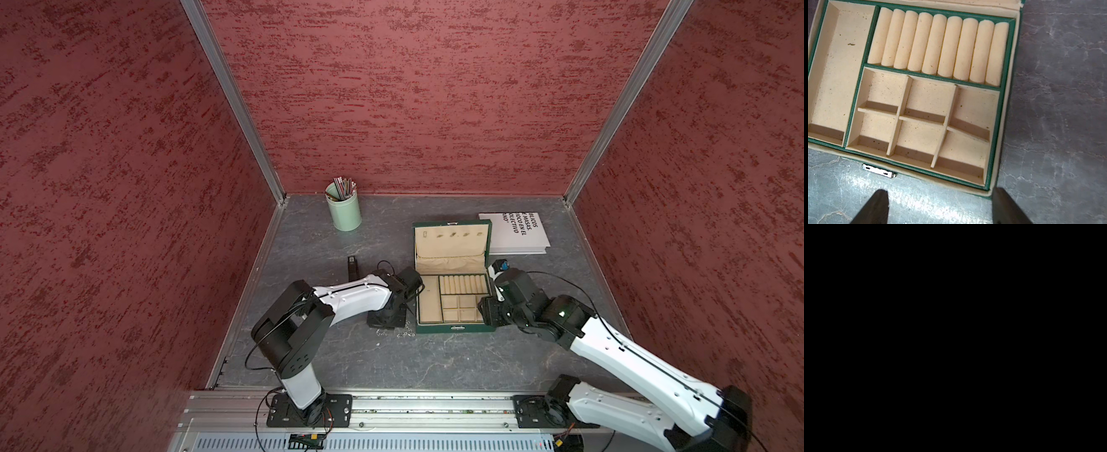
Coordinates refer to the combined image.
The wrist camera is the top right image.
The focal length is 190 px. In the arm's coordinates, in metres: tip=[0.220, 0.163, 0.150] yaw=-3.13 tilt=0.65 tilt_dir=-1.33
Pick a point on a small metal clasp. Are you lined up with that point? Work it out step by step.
Small metal clasp: pixel (878, 171)
Going straight down, the gripper lands at: (954, 163)
Gap right in the image ≈ -0.075 m
Gap up in the image ≈ -0.007 m
Image right, in the arm's axes = (cos(yaw), sin(yaw)) = (cos(-3.13), sin(-3.13)) = (-1.000, -0.012)
Image up, in the arm's axes = (-sin(yaw), cos(yaw)) = (0.012, -1.000)
Move = gap right × image right + gap up × image up = -0.075 × (-1.000, -0.012) + (-0.007) × (0.012, -1.000) = (0.075, 0.008) m
New position = tip + move = (0.220, 0.163) + (0.075, 0.008) = (0.295, 0.171) m
Length of the move = √(0.075² + 0.008²) = 0.075 m
Lined up (within 0.02 m)? 0.075 ≥ 0.02, so no
